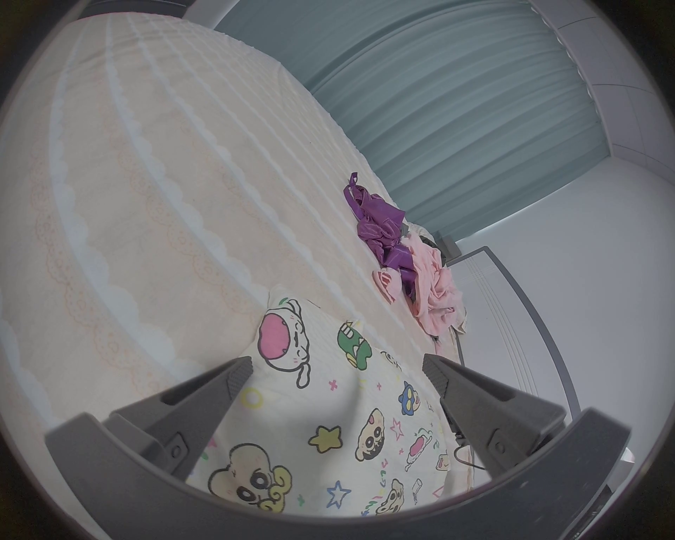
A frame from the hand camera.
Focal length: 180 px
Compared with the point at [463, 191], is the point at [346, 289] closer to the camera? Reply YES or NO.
YES
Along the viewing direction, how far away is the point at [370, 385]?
14.3 centimeters
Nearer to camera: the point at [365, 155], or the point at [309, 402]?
The point at [309, 402]
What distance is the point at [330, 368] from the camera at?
11.9 centimeters
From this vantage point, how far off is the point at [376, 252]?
36.9 centimeters
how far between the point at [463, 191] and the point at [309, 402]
166.9 centimeters
